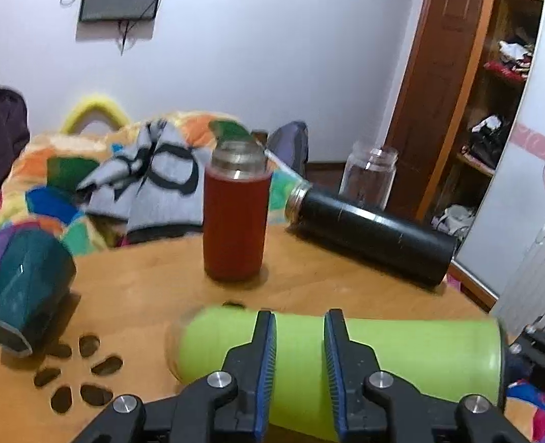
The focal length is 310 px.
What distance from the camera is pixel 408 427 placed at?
53 mm

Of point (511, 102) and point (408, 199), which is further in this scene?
point (408, 199)

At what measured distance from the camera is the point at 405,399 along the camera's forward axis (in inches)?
2.44

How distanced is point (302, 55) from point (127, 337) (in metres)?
2.025

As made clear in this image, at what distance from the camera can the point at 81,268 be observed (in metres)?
0.285

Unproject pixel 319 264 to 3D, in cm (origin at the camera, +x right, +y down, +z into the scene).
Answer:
(5.3, 4.8, 34.9)

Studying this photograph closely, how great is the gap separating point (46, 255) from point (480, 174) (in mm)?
1848

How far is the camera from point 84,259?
0.978ft

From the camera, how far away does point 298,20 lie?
5.527 ft

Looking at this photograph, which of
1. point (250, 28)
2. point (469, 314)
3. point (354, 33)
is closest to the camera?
point (469, 314)

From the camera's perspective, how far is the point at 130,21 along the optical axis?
4.125 ft

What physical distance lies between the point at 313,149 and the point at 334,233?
2033 mm

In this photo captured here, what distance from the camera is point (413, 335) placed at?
4.50 inches

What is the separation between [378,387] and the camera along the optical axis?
0.068 metres

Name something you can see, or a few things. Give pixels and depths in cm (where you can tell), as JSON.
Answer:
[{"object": "wooden table", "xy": [138, 299], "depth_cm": 26.2}, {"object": "clear glass jar", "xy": [368, 171]}, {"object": "green cup", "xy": [403, 355], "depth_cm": 10.6}, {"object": "dark blue-green cup", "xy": [30, 294]}, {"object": "red bottle", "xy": [232, 227], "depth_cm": 27.2}, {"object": "long black bottle", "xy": [373, 238], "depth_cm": 34.2}]

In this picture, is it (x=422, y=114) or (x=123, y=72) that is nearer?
(x=123, y=72)

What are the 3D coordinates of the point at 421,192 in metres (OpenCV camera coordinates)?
(1.166, -0.246, 2.272)

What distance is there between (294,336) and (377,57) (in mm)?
2520
